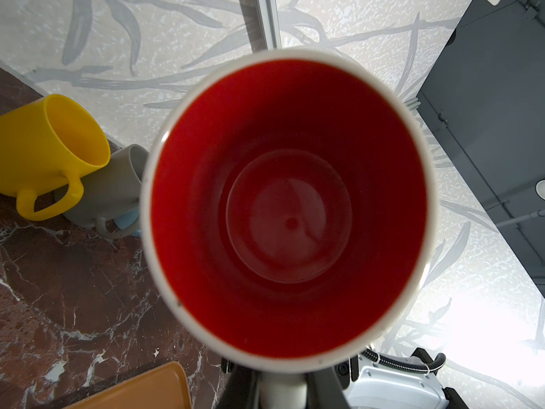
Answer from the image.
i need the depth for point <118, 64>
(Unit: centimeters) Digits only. 42.7
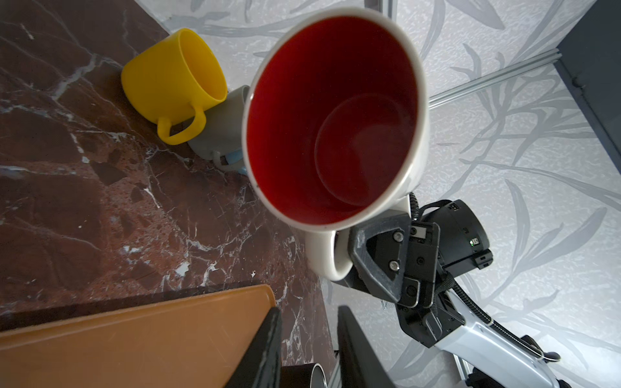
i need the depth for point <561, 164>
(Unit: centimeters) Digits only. 68.0
